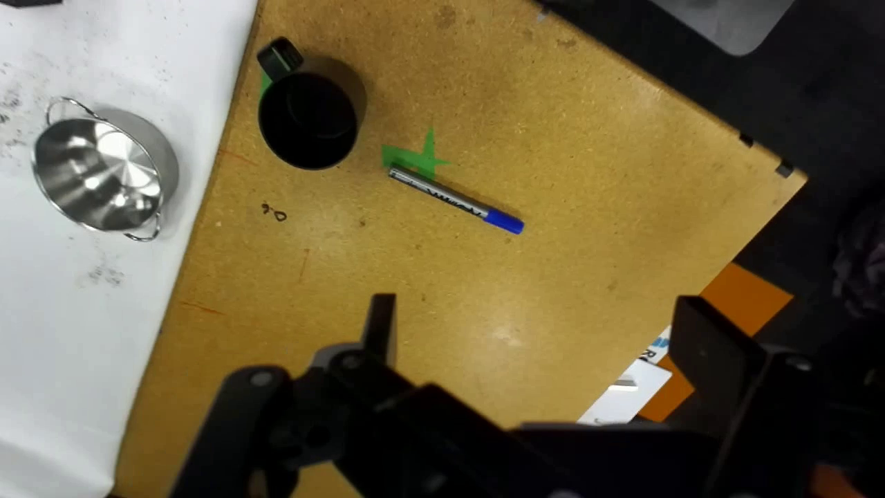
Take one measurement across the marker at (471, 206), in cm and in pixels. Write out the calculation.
Real size ≈ 16.7 cm
Edges: (389, 170), (522, 229)
Size in pixels = √((522 − 389)² + (229 − 170)²) = 145 px
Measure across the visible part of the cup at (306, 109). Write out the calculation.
Real size ≈ 9.7 cm
Edges: (264, 91), (357, 131)
Size in pixels = √((357 − 264)² + (131 − 91)²) = 101 px
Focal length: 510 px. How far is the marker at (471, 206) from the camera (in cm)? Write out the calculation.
Distance from the camera = focal length × real size ÷ size in pixels = 510 × 16.7 ÷ 145 = 58.7 cm
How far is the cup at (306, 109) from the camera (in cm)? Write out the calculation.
Distance from the camera = focal length × real size ÷ size in pixels = 510 × 9.7 ÷ 101 = 49.0 cm
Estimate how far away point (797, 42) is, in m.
1.302
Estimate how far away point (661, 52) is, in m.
1.310
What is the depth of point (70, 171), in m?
0.499
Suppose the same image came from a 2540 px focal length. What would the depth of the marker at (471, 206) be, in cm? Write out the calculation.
Distance from the camera = focal length × real size ÷ size in pixels = 2540 × 16.7 ÷ 145 = 292.5 cm
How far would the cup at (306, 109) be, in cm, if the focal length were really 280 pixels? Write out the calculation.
Distance from the camera = focal length × real size ÷ size in pixels = 280 × 9.7 ÷ 101 = 26.9 cm
